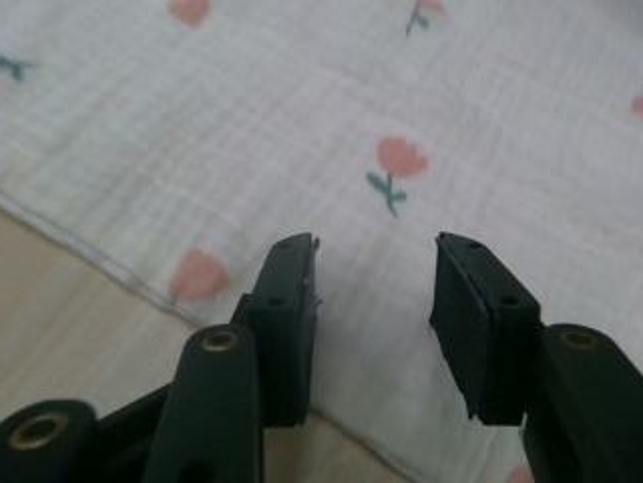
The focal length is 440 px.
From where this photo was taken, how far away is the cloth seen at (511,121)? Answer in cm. About 16.5 centimetres.
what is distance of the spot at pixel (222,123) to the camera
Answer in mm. About 150 millimetres.
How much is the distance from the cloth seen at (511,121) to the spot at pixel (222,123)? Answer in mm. About 108 millimetres.
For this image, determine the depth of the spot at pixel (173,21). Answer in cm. About 17.1 centimetres.
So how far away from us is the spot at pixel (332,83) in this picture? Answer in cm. About 16.5 centimetres.
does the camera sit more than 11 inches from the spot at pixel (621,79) No.
